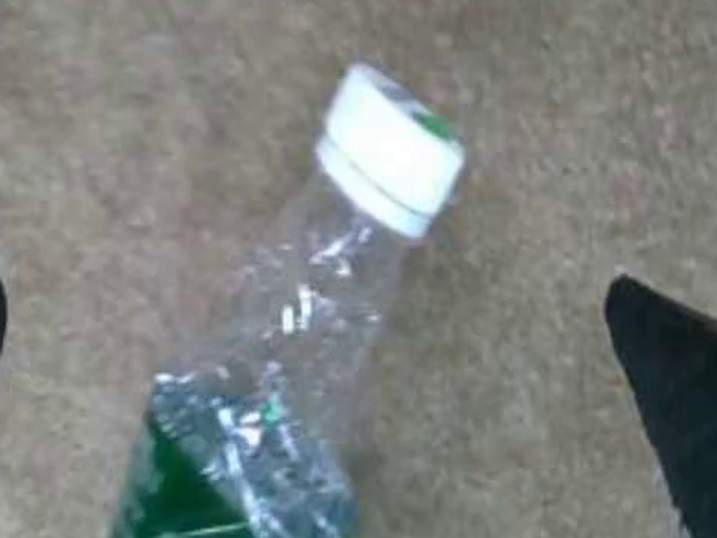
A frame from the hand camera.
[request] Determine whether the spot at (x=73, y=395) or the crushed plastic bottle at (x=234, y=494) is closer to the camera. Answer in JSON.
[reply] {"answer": "crushed plastic bottle at (x=234, y=494)"}
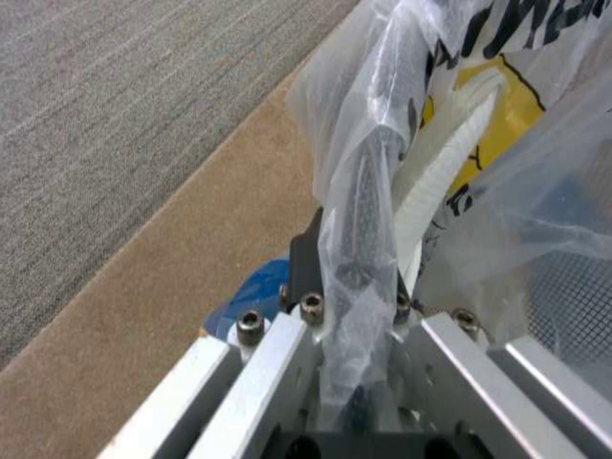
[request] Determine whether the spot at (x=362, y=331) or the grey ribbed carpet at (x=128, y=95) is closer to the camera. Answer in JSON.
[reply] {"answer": "spot at (x=362, y=331)"}
